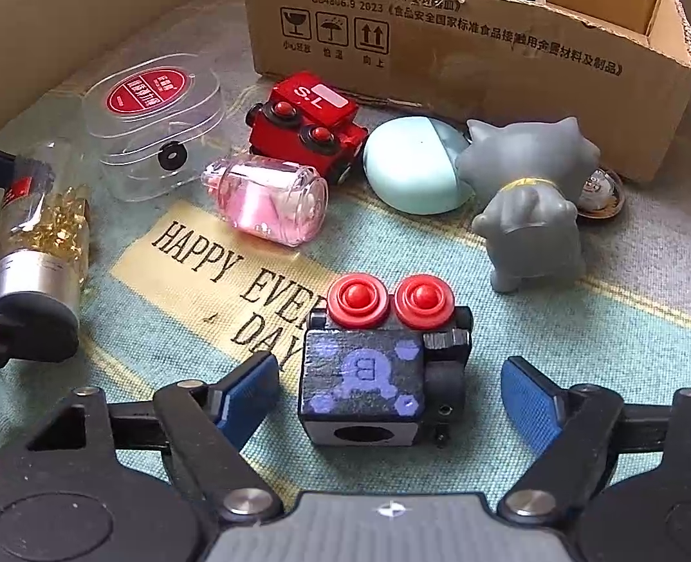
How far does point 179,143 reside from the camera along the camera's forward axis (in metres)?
0.210

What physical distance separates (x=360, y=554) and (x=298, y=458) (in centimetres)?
10.0

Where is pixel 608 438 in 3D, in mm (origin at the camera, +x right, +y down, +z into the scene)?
(46, 29, 73)

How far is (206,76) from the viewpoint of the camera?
0.724 feet

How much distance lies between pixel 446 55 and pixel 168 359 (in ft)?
0.614

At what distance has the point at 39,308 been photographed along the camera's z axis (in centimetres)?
14.5

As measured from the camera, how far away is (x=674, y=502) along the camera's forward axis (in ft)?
0.159

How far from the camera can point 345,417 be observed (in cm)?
11.6

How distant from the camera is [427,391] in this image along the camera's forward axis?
4.81 inches

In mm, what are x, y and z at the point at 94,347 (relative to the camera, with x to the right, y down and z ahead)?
(-100, 28, 172)

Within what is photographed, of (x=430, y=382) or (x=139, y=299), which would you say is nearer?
(x=430, y=382)

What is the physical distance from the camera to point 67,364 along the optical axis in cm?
16.7

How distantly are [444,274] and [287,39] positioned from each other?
0.168 meters

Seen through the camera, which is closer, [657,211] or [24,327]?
[24,327]

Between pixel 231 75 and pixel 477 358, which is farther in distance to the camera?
pixel 231 75

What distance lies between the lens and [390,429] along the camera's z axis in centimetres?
12.1

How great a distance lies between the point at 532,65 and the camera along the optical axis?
0.640 feet

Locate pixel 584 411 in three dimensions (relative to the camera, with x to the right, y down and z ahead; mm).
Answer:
(45, 26, 82)

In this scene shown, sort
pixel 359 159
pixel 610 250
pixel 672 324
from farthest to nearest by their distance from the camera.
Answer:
pixel 359 159 > pixel 610 250 > pixel 672 324

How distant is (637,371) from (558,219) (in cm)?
7.0

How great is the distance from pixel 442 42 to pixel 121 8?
0.314 metres

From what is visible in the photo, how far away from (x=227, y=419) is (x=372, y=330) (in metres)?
0.046

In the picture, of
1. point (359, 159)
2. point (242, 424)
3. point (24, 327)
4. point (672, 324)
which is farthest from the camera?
point (359, 159)
